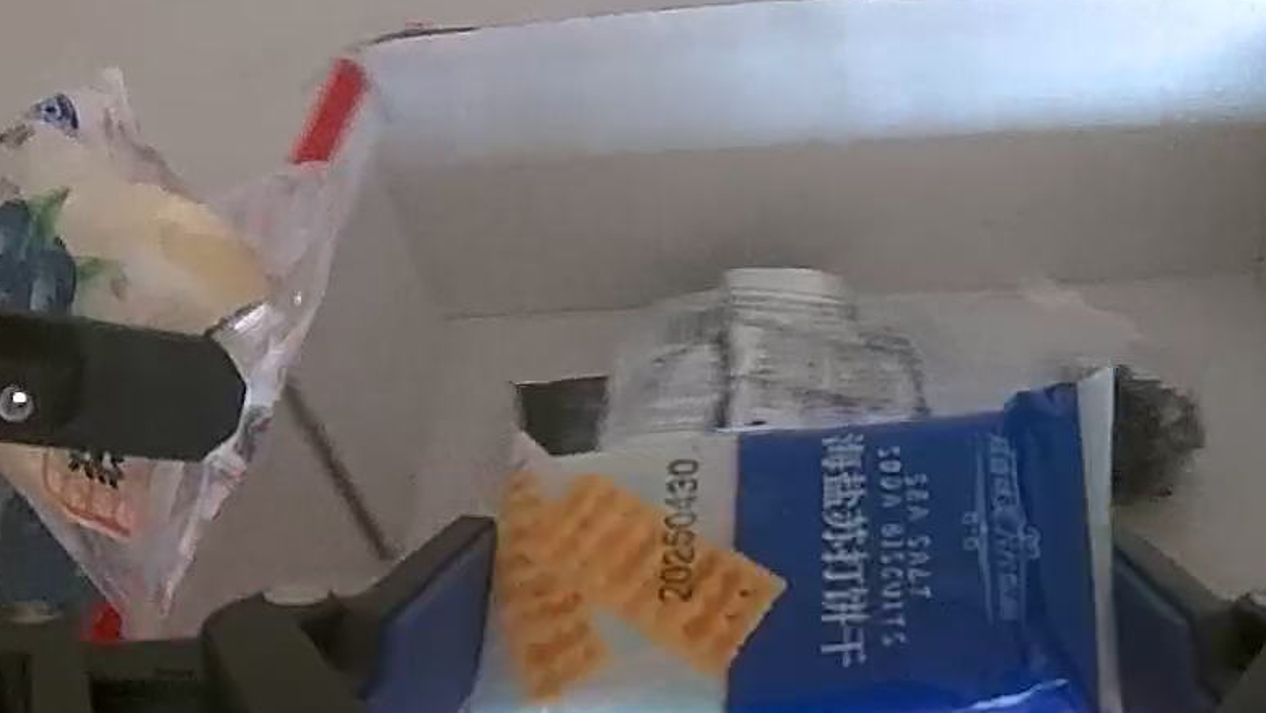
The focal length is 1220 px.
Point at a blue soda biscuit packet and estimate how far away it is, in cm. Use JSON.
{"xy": [881, 580], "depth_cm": 12.3}
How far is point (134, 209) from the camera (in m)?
0.163
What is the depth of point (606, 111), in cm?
34.5
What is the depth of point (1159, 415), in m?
0.308
